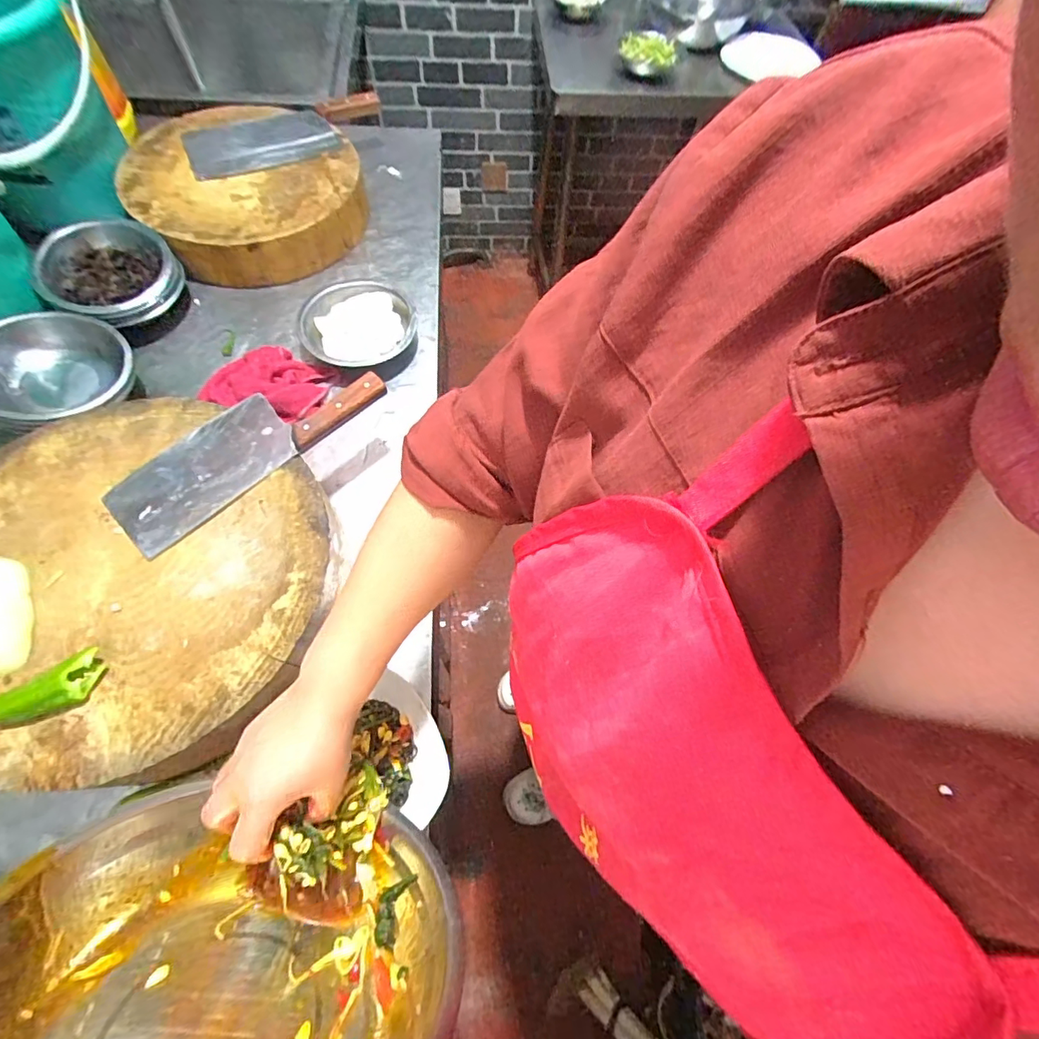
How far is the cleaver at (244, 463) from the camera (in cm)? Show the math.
Edge pixels: (130, 541), (374, 374)
Actual span ≈ 32.8 cm
Span in the image = sqrt((374 - 130)^2 + (541 - 374)^2) = 296 px
Focal length ≈ 480 px
Depth = focal length * actual span / span in the image = 480 * 32.8 / 296 = 53.2 cm
